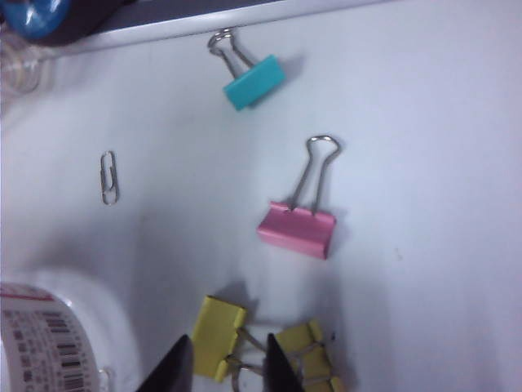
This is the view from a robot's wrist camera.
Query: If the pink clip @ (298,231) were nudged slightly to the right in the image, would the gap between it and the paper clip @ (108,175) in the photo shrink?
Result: no
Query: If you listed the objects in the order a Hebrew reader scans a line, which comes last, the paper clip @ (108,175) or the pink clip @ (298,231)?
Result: the paper clip
